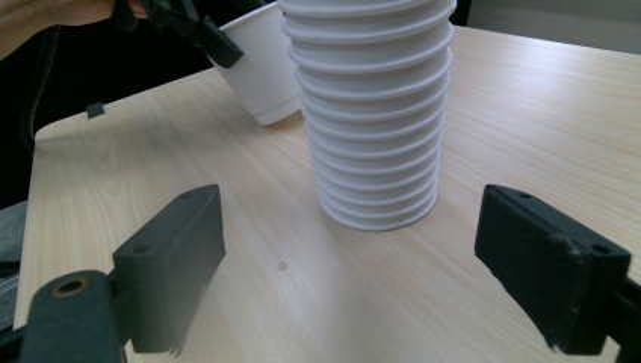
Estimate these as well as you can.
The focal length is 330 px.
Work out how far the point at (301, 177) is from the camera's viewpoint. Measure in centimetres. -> The depth of the point at (301, 177) is 27.0 cm.
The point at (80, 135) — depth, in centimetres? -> The point at (80, 135) lies at roughly 39.7 cm from the camera.
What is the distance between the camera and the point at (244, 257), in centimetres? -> From the lens, the point at (244, 257) is about 21.4 cm away.
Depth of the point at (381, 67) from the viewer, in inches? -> Relative to the camera, the point at (381, 67) sits at a depth of 5.8 in.
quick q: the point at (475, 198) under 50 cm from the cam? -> Yep
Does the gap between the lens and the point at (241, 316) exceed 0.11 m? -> Yep
